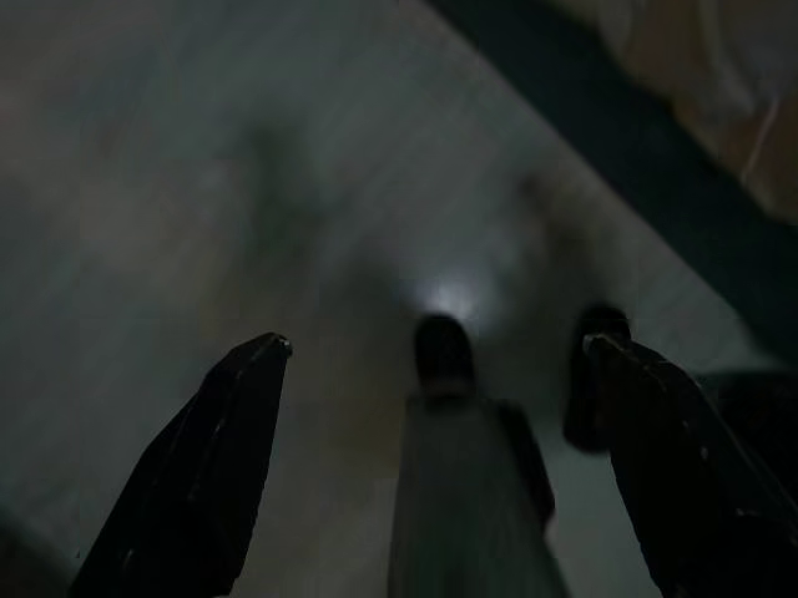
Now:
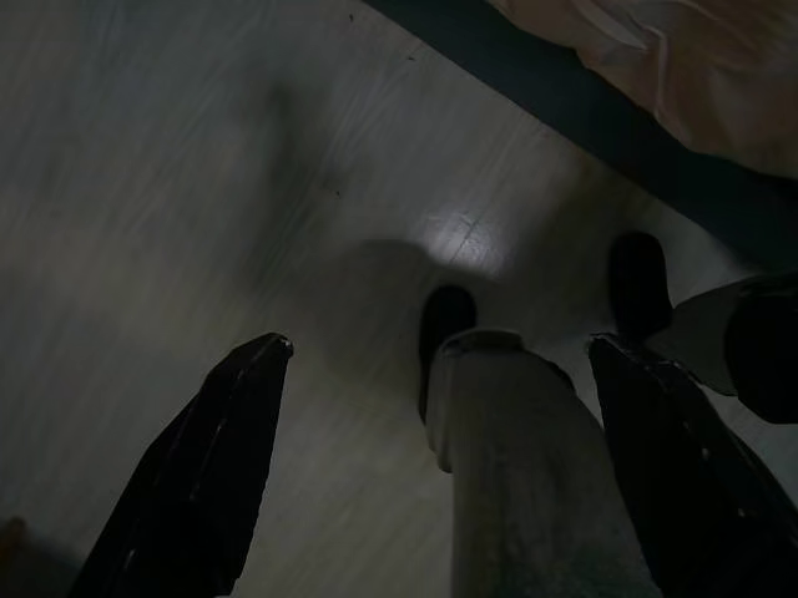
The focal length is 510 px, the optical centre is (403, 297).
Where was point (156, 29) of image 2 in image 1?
[251, 16]
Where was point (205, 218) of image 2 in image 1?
[259, 203]
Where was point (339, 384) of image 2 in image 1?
[360, 390]
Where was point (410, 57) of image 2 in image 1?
[487, 87]
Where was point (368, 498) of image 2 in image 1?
[367, 513]
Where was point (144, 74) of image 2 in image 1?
[229, 55]
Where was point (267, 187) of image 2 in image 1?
[327, 183]
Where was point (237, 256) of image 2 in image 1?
[284, 245]
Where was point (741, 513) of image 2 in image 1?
on the gripper
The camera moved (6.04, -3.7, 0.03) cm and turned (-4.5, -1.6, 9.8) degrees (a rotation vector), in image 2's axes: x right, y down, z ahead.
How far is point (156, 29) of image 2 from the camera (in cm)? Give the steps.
Same point in image 1: (251, 16)
Lens distortion: small
With the camera's turn undone = (251, 16) rotated by (4.5, 1.6, -9.8) degrees = (209, -5)
Disparity in x = 209 − 156 = 53 px
Pixels from centre = 209 − 403 = -194 px
Depth = (focal length × move right − pixels from centre × move ahead) ÷ disparity = (510 × 6.04 − (-194) × 0.03) ÷ 53 = (3080.4 − (-5.82)) ÷ 53 = 3086.22 ÷ 53 = 58.2 cm
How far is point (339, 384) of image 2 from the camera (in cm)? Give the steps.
Same point in image 1: (360, 390)
Lens distortion: small
With the camera's turn undone = (360, 390) rotated by (4.5, 1.6, -9.8) degrees = (388, 354)
Disparity in x = 388 − 339 = 49 px
Pixels from centre = 388 − 403 = -15 px
Depth = (focal length × move right − pixels from centre × move ahead) ÷ disparity = (510 × 6.04 − (-15) × 0.03) ÷ 49 = (3080.4 − (-0.45)) ÷ 49 = 3080.85 ÷ 49 = 62.9 cm
